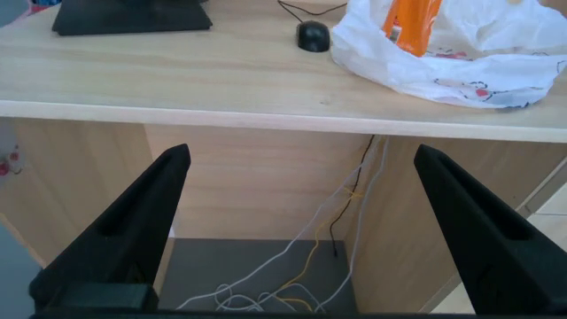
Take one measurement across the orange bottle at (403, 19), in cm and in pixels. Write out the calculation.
True size ≈ 5.8 cm
Edge pixels: (388, 15), (430, 28)
Size in pixels = √((430 − 388)² + (28 − 15)²) = 44 px
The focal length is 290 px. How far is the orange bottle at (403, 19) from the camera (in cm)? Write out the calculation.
Distance = focal length × true size / size in pixels = 290 × 5.8 / 44 = 38.2 cm
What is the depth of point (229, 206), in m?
1.105
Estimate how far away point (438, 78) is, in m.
0.325
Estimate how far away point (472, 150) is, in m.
0.541
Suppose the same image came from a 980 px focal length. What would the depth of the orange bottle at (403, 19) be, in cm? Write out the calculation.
Distance = focal length × true size / size in pixels = 980 × 5.8 / 44 = 129.2 cm
